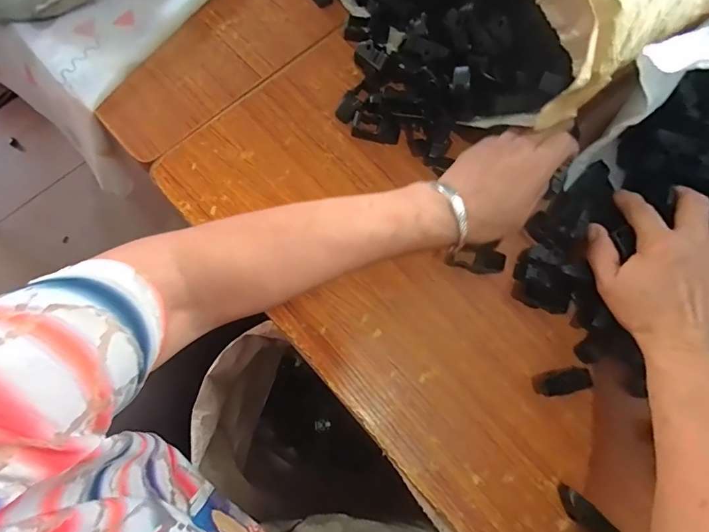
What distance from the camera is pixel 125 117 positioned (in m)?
0.43

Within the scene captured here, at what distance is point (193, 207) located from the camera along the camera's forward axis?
41.4 centimetres

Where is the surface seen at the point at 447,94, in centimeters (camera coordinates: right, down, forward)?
(9.3, -17.4, 42.4)

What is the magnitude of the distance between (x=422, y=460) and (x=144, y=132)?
417 millimetres

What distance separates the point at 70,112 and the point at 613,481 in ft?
2.16

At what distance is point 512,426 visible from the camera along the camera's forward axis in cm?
38.5

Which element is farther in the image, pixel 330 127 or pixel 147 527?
pixel 330 127

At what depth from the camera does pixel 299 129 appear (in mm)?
441

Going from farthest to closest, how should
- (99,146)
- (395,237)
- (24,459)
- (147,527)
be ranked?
(99,146)
(395,237)
(147,527)
(24,459)

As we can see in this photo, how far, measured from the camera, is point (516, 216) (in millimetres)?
370

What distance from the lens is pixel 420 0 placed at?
0.43m

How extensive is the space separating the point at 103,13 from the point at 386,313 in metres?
0.46

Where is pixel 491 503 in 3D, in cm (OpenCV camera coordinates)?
(11.5, 19.9, 37.1)

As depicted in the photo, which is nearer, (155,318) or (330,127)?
(155,318)

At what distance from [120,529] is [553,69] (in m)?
0.48

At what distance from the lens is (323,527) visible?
1.644 ft

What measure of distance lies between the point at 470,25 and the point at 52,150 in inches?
46.57

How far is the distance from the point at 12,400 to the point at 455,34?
1.487 feet

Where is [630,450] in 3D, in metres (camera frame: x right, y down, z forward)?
(0.246, 0.164, 0.397)

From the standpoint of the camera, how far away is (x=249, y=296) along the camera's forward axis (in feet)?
1.01

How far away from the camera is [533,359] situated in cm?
40.0

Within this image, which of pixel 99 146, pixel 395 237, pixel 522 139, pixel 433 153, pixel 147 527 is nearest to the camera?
pixel 147 527

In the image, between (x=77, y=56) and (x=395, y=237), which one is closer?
(x=395, y=237)
